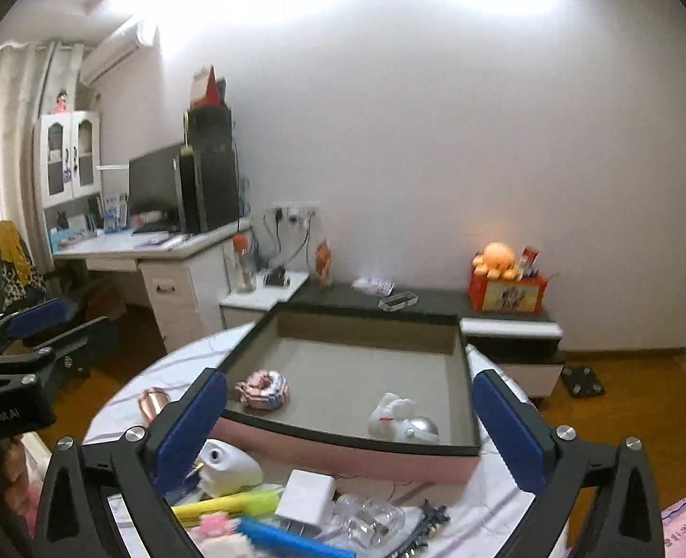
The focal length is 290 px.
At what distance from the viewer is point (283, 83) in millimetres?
1156

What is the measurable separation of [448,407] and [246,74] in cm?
159.7

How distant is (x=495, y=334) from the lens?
0.973 m

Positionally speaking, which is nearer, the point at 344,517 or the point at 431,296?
the point at 344,517

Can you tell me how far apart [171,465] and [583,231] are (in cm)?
161.5

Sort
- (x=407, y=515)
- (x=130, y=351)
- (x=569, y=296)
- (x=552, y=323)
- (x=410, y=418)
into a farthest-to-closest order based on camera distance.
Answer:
1. (x=130, y=351)
2. (x=569, y=296)
3. (x=552, y=323)
4. (x=410, y=418)
5. (x=407, y=515)

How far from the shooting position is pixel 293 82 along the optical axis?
3.758ft

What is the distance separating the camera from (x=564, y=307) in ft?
3.983

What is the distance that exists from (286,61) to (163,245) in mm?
1019

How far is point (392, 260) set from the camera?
4.447ft

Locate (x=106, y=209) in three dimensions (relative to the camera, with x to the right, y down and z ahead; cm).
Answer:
(-177.7, -53.9, 161.5)

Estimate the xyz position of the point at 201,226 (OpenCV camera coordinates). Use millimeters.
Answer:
(-606, -228, 1139)

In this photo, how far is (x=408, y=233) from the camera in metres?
1.294

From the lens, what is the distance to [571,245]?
1.107m

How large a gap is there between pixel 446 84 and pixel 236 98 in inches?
40.03

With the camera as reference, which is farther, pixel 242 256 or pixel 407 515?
pixel 242 256

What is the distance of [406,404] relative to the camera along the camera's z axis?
0.250m

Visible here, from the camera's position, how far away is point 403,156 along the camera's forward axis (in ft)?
3.866

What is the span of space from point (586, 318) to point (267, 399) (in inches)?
66.56

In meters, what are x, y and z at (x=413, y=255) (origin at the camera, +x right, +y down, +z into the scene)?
(0.324, -0.109, 1.324)

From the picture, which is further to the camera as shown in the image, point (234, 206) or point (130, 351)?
point (130, 351)

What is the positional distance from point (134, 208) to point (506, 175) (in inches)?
78.91

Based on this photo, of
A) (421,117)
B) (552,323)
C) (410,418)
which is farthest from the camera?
(421,117)
